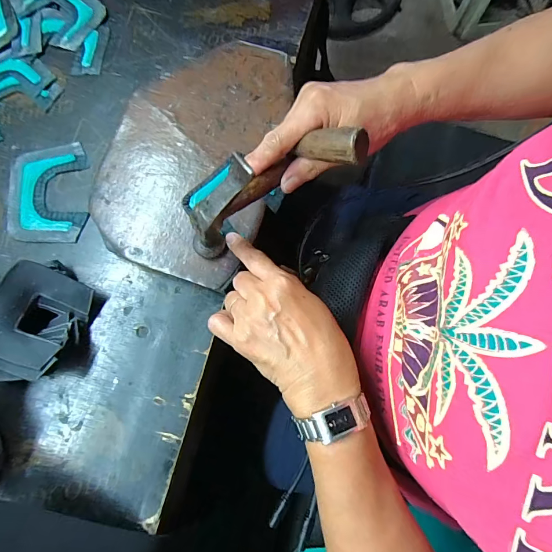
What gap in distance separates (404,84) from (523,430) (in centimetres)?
24.9

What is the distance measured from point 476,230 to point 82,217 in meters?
0.352

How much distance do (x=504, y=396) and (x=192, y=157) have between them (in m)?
0.323

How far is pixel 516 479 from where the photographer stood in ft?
0.525

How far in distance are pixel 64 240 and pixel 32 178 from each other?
0.265 ft

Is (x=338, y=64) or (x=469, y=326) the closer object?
(x=469, y=326)

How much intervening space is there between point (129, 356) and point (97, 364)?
1.14 inches

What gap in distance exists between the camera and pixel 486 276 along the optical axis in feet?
0.630

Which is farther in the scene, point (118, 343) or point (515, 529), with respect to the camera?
point (118, 343)

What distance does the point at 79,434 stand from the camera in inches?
11.80

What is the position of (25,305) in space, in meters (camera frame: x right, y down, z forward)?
(-0.219, 0.026, 0.299)

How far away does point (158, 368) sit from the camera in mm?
316

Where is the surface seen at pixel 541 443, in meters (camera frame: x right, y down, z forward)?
(0.119, 0.075, 0.153)

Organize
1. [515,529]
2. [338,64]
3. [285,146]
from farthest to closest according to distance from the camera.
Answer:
[338,64] > [285,146] > [515,529]

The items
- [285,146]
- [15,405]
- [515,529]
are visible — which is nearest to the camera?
[515,529]

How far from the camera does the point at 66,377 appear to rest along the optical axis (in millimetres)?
312

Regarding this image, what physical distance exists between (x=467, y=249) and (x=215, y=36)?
0.391 metres

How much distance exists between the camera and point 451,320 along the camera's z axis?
0.204m

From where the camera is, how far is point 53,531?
0.933ft

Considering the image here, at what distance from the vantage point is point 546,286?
6.69 inches

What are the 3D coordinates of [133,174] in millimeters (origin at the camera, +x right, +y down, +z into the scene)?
(-144, -102, 344)

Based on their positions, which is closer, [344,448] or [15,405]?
[344,448]

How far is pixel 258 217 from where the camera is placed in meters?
0.335
